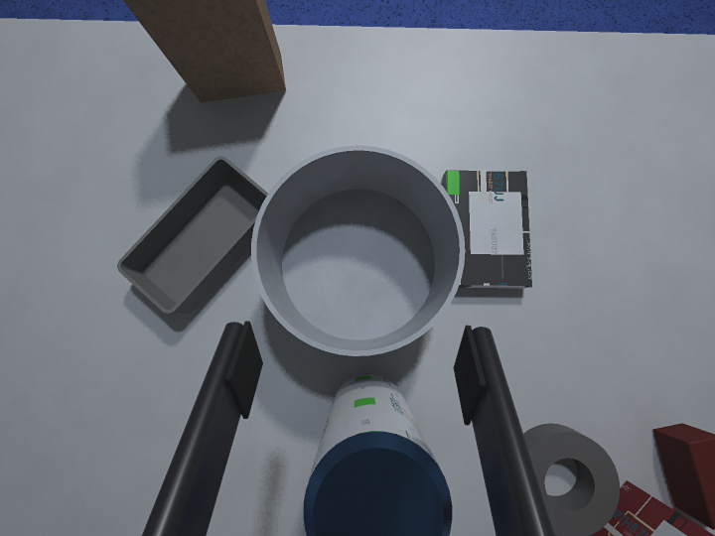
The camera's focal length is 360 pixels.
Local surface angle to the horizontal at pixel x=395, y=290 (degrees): 0
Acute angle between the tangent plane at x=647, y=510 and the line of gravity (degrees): 0
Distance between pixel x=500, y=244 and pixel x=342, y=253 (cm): 11.3
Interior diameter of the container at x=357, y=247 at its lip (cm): 11.3
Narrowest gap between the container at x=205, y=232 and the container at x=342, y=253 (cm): 1.3
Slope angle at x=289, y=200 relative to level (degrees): 90
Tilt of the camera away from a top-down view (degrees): 7
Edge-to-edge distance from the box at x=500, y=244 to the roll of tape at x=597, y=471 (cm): 9.6
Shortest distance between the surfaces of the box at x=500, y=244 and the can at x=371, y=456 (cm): 7.8
